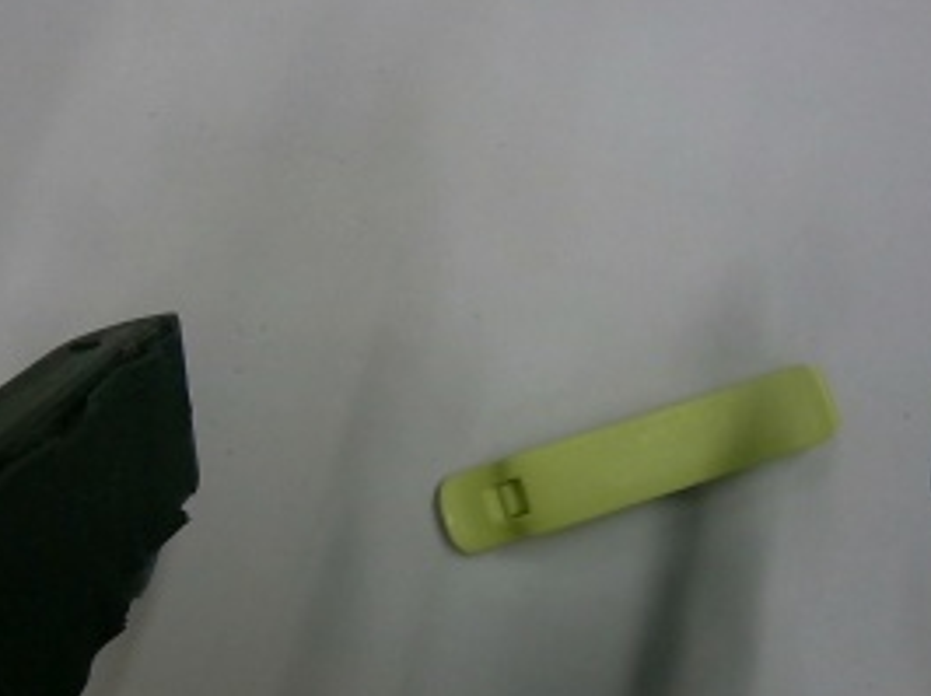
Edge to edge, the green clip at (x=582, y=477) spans 1.3 centimetres.
